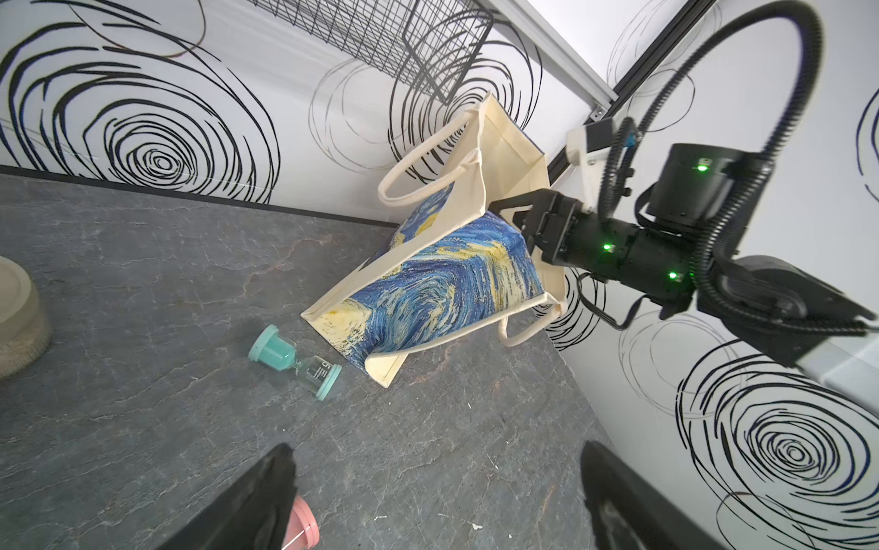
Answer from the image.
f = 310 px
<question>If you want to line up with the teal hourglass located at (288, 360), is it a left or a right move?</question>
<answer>left</answer>
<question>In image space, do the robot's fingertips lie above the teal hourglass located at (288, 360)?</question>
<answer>no</answer>
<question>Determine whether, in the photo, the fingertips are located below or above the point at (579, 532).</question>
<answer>above</answer>
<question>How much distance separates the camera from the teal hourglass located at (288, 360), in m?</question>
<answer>0.372 m</answer>
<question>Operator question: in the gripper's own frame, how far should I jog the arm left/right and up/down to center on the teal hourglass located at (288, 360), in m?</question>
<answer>left 0.179 m and down 0.163 m</answer>
